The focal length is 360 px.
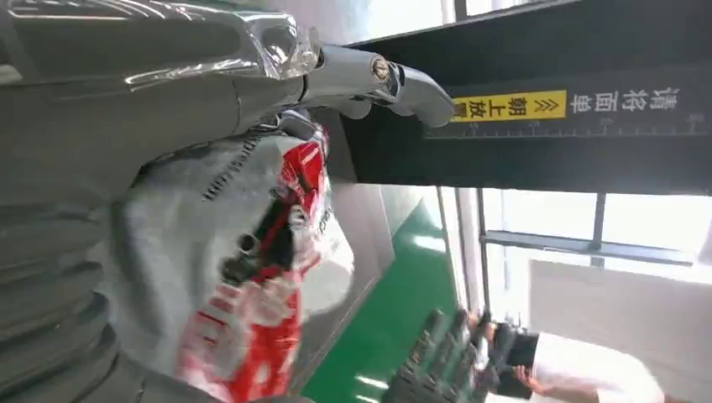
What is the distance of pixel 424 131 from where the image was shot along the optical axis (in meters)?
0.32
